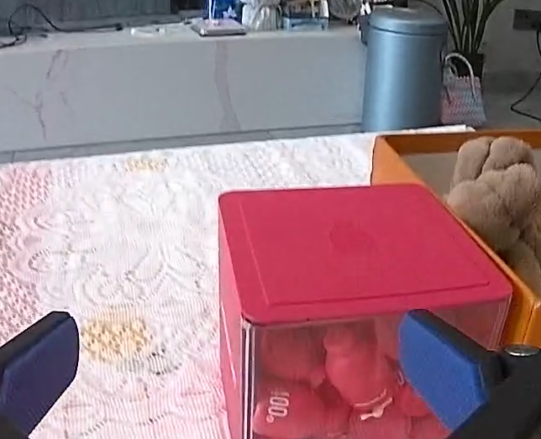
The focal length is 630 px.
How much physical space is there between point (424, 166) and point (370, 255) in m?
0.182

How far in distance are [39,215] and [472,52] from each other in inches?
74.21

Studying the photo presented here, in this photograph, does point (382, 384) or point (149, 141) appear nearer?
point (382, 384)

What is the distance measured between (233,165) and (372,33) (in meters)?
1.257

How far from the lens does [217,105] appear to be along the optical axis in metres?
1.850

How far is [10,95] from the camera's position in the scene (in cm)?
165.1

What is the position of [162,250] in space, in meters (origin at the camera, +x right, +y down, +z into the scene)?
(-0.086, 0.025, 0.495)

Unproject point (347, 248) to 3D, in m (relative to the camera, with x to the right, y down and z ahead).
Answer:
(0.034, 0.013, 0.278)

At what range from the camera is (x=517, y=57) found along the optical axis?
2387 mm

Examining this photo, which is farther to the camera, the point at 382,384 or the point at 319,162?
the point at 319,162

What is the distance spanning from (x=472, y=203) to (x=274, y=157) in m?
0.387

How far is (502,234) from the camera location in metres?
0.304

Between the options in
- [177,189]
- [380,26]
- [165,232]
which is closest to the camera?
[165,232]

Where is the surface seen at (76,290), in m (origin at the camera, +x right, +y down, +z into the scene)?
(-0.141, 0.053, 0.440)

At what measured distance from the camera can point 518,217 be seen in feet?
0.998

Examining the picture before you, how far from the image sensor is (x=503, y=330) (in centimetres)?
26.0

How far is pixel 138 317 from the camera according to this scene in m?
0.417

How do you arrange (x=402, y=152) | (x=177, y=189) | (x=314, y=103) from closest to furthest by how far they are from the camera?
(x=402, y=152) < (x=177, y=189) < (x=314, y=103)

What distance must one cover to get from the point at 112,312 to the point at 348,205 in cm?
19.4

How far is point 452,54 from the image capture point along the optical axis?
208.6 cm

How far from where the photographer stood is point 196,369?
373mm

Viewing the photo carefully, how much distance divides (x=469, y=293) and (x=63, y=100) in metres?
1.647

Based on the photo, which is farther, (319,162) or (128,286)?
(319,162)
